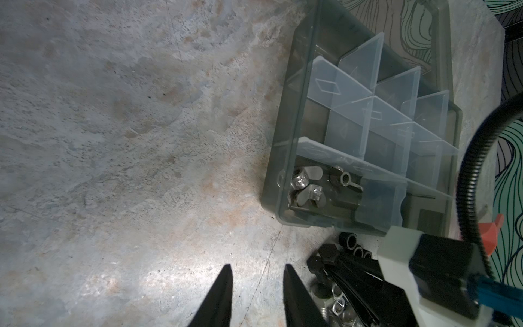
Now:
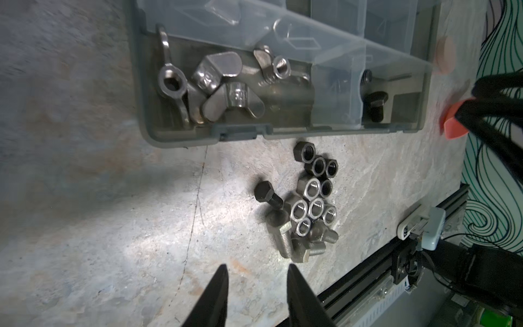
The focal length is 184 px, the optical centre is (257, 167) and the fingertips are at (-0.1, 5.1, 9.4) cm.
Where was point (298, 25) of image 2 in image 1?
[364, 165]
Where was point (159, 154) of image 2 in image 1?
[257, 218]
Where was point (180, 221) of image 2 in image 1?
[254, 272]
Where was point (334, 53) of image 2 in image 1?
[381, 177]
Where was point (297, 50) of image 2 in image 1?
[356, 170]
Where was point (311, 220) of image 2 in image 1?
[345, 301]
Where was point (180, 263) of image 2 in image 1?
[244, 308]
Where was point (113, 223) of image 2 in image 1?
[217, 261]
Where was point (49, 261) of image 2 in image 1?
[176, 278]
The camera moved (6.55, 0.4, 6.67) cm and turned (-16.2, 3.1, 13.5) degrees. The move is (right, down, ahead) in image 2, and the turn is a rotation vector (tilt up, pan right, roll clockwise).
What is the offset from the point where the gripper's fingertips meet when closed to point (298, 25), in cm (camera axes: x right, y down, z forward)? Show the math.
Same point in image 1: (364, 165)
Lens distortion: small, but non-square pixels can throw off triangulation
Estimated depth ≈ 11.3 cm
Right of the camera ≈ 2.5 cm
Down from the camera ≈ -8.2 cm
From the fingertips = (right, down, depth) - fingertips = (2.5, -8.2, 11.3) - (-0.1, 5.1, 9.4) = (2.6, -13.3, 1.9) cm
Would the fingertips close on that exact spot? no
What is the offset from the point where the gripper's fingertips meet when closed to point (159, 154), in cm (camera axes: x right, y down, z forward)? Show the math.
Same point in image 1: (257, 218)
Lens distortion: small
Corrected for the turn = (257, 218) rotated by (16.2, -3.1, -13.5) degrees = (253, 165)
Parallax in x = 253 - 159 = 94 px
Pixels from centre = 253 - 257 = -4 px
Depth = (focal length × move right - pixels from centre × move ahead) / parallax = (184 × 6.55 - (-4) × 6.67) / 94 = (1205.2 - (-26.68)) / 94 = 1231.88 / 94 = 13.1 cm
Right of the camera = (x - centre x) × depth / focal length = (159 - 257) × 13.1 / 184 = -7.0 cm
Down from the camera = (y - centre y) × depth / focal length = (154 - 167) × 13.1 / 184 = -0.9 cm
From the fingertips = (right, down, depth) - fingertips = (-7.0, -0.9, 13.1) - (-0.1, 5.1, 9.4) = (-6.9, -6.0, 3.7) cm
Would the fingertips close on that exact spot? no
